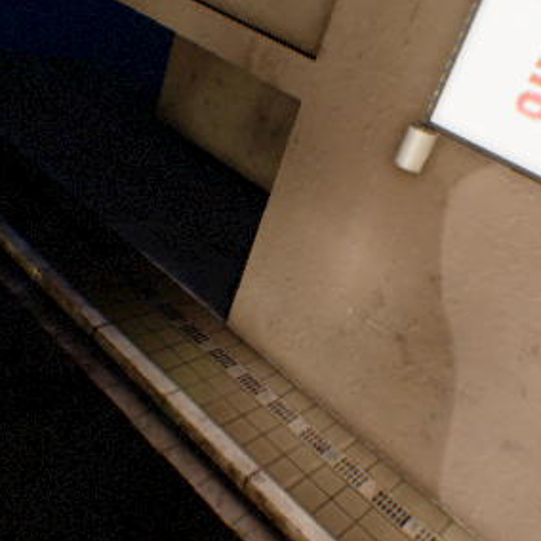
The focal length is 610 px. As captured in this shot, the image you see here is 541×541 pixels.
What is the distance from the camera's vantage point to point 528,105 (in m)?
5.26

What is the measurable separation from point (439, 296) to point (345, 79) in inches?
103

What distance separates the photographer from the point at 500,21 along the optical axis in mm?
5301

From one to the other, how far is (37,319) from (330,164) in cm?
412

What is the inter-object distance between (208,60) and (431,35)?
359 inches

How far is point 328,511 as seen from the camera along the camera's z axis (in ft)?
20.6

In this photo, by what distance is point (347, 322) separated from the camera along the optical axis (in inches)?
286

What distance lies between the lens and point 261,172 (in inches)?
539

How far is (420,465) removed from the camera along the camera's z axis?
22.7 feet

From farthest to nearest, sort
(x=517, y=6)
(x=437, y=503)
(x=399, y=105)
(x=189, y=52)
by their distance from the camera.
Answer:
1. (x=189, y=52)
2. (x=437, y=503)
3. (x=399, y=105)
4. (x=517, y=6)

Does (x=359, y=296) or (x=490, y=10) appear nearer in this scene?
(x=490, y=10)

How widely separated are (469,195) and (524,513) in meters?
3.33

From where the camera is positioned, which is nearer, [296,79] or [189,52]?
[296,79]

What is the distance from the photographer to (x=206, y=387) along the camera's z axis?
738cm

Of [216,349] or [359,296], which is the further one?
[216,349]

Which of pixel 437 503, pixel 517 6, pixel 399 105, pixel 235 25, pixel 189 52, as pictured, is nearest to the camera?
pixel 517 6

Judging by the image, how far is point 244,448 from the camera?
6703 mm

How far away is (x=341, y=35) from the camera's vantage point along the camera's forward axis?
6.67 meters

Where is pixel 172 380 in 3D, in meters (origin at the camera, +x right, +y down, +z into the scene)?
(-1.13, 1.28, 7.32)

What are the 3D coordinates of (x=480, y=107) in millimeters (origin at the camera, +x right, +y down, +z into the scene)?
(1984, -1530, 5544)

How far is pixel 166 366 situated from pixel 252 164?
7.33 metres

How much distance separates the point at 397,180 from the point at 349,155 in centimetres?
68

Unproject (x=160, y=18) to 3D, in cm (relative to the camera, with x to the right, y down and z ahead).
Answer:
(-149, -351, 853)
